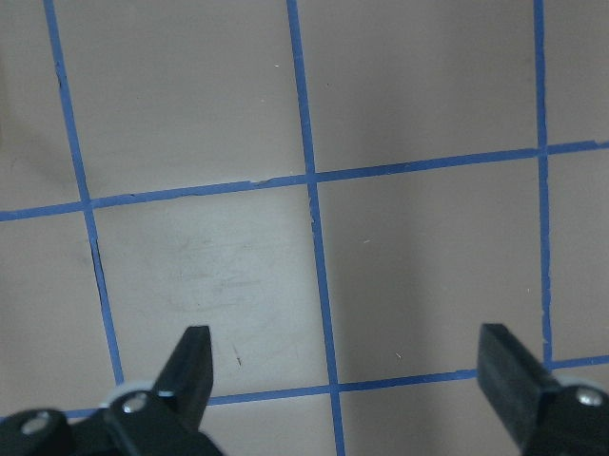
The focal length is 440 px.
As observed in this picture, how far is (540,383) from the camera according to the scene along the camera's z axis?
10.2 cm

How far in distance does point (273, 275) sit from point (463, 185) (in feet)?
0.721

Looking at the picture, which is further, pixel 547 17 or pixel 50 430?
pixel 547 17

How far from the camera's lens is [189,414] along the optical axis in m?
0.105

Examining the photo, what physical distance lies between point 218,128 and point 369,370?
0.303 m

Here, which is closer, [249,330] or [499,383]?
[499,383]

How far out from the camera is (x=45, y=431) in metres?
0.086

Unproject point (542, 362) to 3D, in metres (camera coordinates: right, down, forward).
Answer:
(0.252, 0.146, 0.473)

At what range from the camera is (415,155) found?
0.453 meters

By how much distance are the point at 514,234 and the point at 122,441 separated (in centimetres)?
45.3

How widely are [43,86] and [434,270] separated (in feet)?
1.465

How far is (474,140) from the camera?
0.452m

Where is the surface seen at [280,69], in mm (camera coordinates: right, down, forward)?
(-29, -160, 446)

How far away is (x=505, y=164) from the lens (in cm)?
45.4

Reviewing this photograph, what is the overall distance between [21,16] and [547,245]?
0.589m

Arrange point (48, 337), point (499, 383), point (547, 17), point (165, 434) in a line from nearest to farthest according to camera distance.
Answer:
1. point (165, 434)
2. point (499, 383)
3. point (547, 17)
4. point (48, 337)

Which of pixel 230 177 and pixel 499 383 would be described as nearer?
pixel 499 383

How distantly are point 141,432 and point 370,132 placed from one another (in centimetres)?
40.3

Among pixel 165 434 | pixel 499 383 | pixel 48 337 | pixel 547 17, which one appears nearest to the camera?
pixel 165 434

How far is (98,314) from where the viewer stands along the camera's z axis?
0.473 m

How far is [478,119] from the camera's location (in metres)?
0.450

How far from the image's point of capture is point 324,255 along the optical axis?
46.4 centimetres

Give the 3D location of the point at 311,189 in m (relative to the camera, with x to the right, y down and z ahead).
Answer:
(0.003, -0.039, 0.458)
